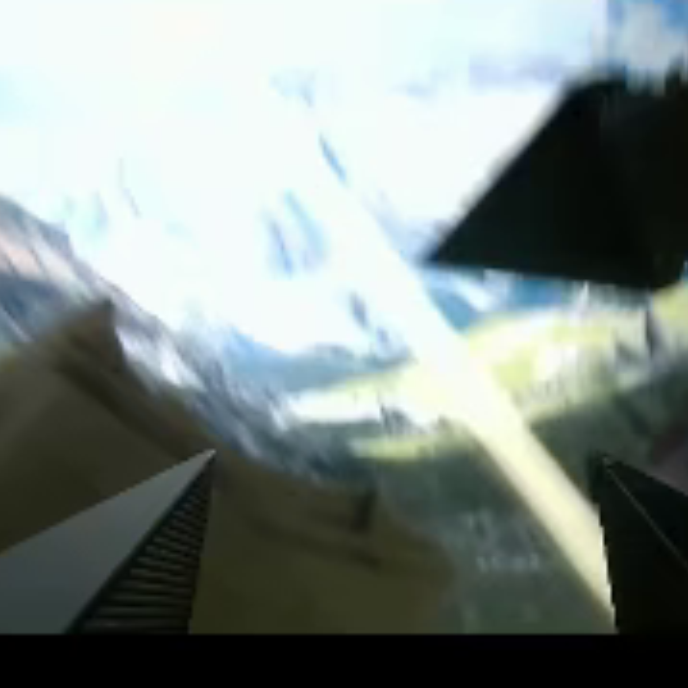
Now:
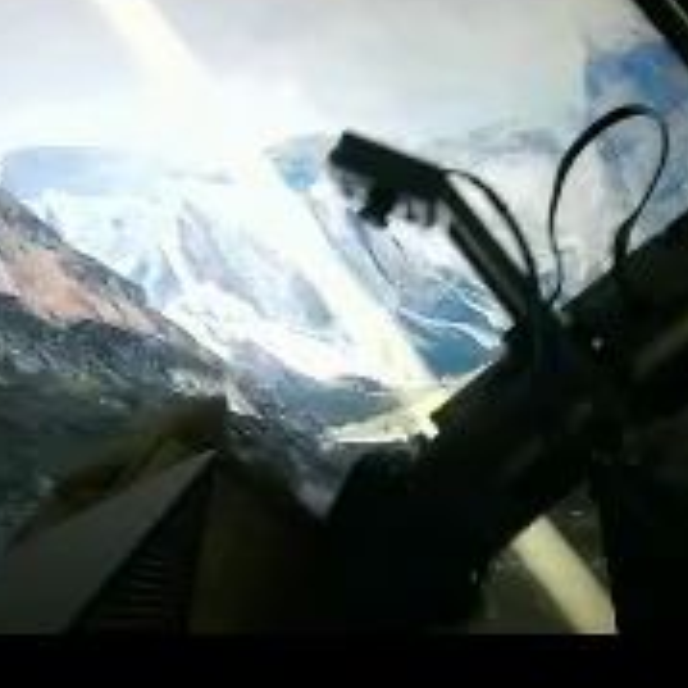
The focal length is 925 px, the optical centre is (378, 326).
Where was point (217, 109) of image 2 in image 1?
[175, 35]
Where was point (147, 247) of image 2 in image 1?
[79, 189]
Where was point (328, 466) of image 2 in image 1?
[283, 448]
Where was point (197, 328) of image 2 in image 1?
[134, 283]
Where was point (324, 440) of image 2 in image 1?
[282, 418]
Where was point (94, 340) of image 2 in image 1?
[4, 294]
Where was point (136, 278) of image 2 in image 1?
[58, 222]
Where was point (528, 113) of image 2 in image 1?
[543, 51]
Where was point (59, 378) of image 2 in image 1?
out of view
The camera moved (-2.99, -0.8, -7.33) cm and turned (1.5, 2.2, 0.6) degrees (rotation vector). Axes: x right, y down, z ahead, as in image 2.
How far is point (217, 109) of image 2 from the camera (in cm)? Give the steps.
Match in image 1: (175, 35)
Lens distortion: small
With the camera's turn undone = (175, 35) rotated by (-1.5, -2.2, -0.6) degrees = (136, 61)
Parallax in x = 136 - 217 = -81 px
Pixels from centre = 136 - 378 = -242 px
Depth = (focal length × move right - pixels from centre × move ahead) / parallax = (925 × (-2.99) - (-242) × (-7.33)) / (-81) = (-2765.75 - 1773.86) / (-81) = -4539.61 / (-81) = 56.0 cm
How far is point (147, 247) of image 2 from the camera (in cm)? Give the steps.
Match in image 1: (79, 189)
Lens distortion: small
With the camera's turn undone = (79, 189) rotated by (-1.5, -2.2, -0.6) degrees = (39, 215)
Parallax in x = 39 - 147 = -108 px
Pixels from centre = 39 - 378 = -339 px
Depth = (focal length × move right - pixels from centre × move ahead) / parallax = (925 × (-2.99) - (-339) × (-7.33)) / (-108) = (-2765.75 - 2484.87) / (-108) = -5250.62 / (-108) = 48.6 cm
